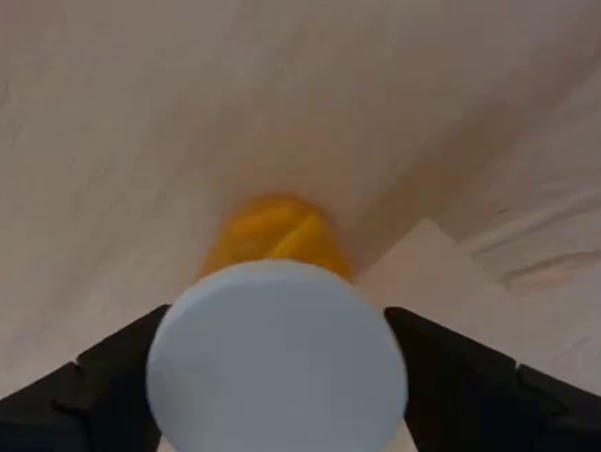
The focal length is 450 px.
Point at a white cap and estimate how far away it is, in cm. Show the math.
Location: (276, 374)
Endpoints: (146, 375), (405, 375)
Apparent size = 405 - 146 = 259 px
Physical size: about 4.4 cm
Distance = focal length * physical size / apparent size = 450 * 4.4 / 259 = 7.6 cm
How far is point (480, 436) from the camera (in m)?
0.069
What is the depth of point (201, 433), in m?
0.082
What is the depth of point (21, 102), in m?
0.129
